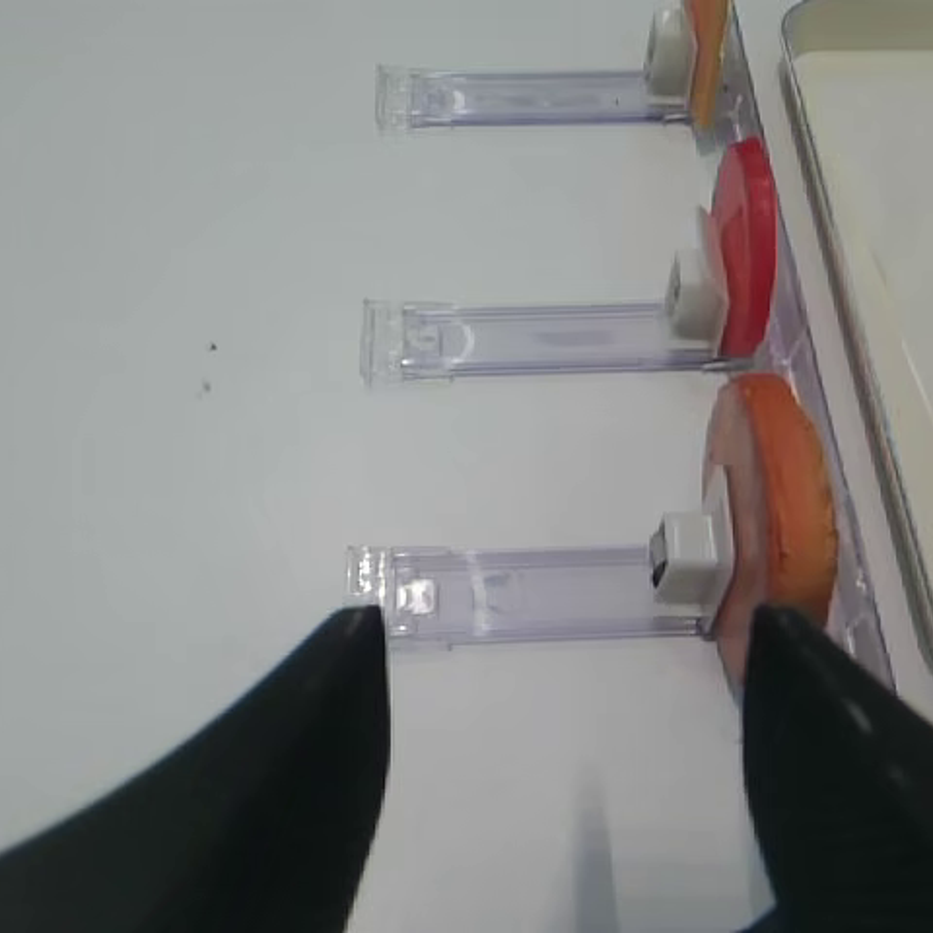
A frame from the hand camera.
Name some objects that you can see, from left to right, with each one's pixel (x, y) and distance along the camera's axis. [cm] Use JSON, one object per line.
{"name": "orange toy cheese slice", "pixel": [704, 86], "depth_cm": 43.9}
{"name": "orange toy cheese slice", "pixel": [770, 455], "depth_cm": 26.1}

